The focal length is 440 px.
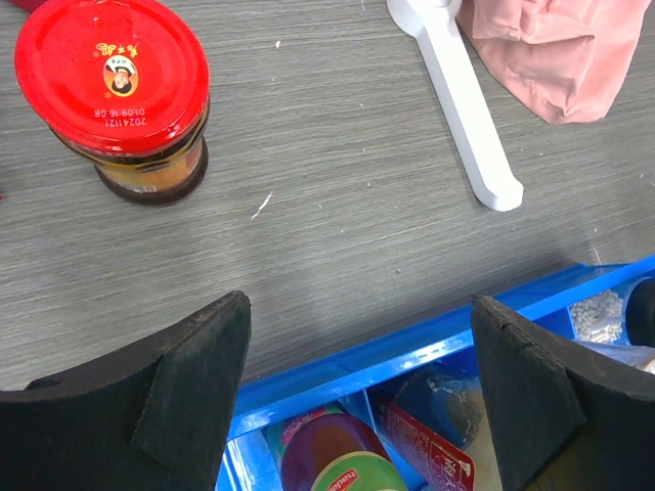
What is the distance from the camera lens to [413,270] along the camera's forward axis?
0.346m

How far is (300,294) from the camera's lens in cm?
32.2

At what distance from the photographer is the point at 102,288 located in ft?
0.951

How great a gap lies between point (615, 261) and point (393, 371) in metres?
0.292

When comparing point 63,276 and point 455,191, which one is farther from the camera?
point 455,191

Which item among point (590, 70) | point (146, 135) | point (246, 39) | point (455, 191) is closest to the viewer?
point (146, 135)

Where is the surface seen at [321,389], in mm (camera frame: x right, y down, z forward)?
(-2, 76, 234)

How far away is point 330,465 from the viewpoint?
0.606 ft

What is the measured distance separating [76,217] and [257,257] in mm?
114

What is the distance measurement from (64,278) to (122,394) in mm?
246

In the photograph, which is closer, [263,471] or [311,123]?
[263,471]

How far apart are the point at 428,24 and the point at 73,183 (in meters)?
0.282

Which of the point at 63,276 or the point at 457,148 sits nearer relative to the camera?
the point at 63,276

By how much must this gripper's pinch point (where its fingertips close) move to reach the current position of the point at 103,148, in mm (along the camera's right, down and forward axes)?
(-95, -55, 25)

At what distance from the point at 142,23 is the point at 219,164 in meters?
0.141

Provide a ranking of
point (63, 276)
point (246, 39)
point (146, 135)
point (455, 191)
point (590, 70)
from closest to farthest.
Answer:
point (146, 135) → point (63, 276) → point (246, 39) → point (455, 191) → point (590, 70)

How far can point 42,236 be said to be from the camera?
284 millimetres

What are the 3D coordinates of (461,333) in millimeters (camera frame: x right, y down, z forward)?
(80, 53, 256)

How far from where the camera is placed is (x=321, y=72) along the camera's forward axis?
34.1 cm

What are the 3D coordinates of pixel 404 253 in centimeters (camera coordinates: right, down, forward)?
(6.2, 0.6, 34.5)

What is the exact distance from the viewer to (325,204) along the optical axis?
0.332 m

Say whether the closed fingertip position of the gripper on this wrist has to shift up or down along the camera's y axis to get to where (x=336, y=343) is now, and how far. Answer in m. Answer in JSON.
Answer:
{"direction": "down", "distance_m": 0.053}

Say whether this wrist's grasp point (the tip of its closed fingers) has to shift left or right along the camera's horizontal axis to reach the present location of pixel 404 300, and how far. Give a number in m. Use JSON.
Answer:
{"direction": "right", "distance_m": 0.050}

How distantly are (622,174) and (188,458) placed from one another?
46.5cm

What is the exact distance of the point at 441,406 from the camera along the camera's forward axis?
0.224 m

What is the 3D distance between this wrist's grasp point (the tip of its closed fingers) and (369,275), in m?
0.189

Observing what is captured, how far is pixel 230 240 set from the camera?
31.2cm
